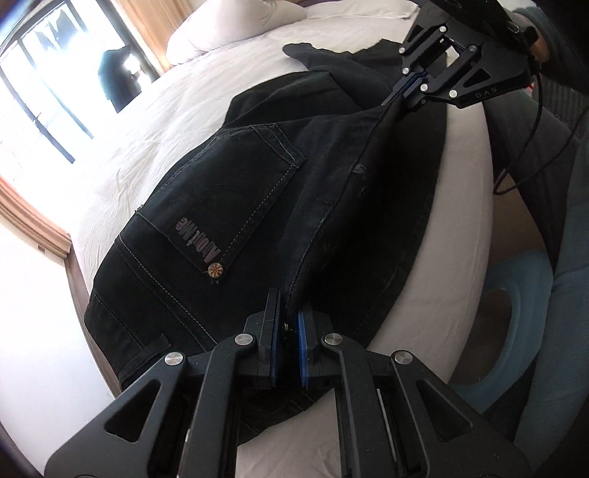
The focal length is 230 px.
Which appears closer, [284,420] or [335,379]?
[335,379]

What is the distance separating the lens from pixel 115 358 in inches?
4.70

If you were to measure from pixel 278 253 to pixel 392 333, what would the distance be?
0.088 metres

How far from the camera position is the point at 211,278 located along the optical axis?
0.132 metres

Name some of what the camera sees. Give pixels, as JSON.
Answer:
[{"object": "white bed", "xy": [154, 135]}, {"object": "pale blue stool", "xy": [507, 324]}, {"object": "white pillow", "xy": [239, 26]}]

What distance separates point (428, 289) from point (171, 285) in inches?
6.56

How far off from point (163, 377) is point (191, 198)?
4.80 inches

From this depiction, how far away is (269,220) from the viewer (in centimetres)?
14.8

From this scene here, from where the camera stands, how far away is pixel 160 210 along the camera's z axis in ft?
0.478

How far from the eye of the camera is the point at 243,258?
13.8 cm

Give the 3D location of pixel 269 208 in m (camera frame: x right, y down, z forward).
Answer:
(-0.013, -0.021, 0.152)

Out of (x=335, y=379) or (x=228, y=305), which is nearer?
(x=335, y=379)

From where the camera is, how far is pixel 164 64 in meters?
1.916

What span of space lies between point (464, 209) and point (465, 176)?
0.039m

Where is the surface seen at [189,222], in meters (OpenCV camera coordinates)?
(-0.067, -0.011, 0.140)

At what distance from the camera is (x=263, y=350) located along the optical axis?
0.254 ft

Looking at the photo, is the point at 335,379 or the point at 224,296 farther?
the point at 224,296

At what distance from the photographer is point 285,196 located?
0.156 metres
